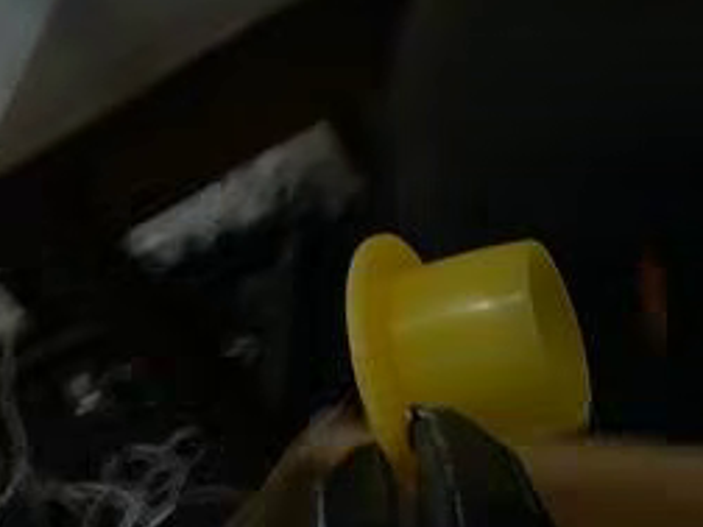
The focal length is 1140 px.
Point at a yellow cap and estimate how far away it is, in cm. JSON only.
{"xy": [464, 330], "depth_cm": 12.0}
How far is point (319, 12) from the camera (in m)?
0.576
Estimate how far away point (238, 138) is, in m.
0.620
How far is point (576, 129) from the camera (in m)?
0.462
